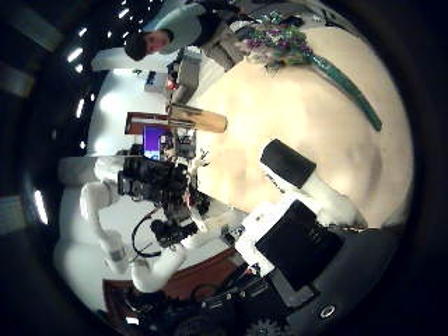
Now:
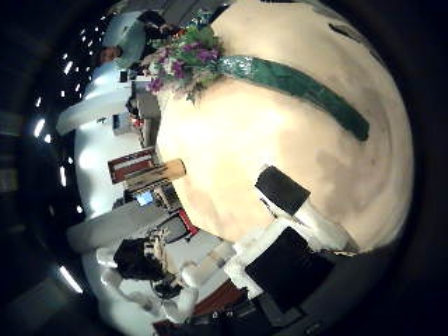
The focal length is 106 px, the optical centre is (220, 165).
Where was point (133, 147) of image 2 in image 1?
[157, 108]
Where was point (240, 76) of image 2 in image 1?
[322, 69]
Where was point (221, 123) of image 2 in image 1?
[290, 93]
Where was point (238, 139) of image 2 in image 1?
[302, 107]
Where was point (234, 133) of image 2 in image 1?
[299, 102]
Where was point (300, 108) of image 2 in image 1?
[346, 103]
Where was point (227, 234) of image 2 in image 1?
[244, 200]
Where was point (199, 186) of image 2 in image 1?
[237, 144]
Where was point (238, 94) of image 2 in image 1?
[310, 80]
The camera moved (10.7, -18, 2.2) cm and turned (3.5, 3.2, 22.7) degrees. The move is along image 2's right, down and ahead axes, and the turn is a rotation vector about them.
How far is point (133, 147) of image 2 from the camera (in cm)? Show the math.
Match in image 1: (157, 108)
Lens distortion: too large to triangulate
Estimated depth ≈ 349.8 cm
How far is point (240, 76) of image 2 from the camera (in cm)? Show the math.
Match in image 1: (322, 69)
Lens distortion: too large to triangulate
Estimated depth ≈ 13.4 cm
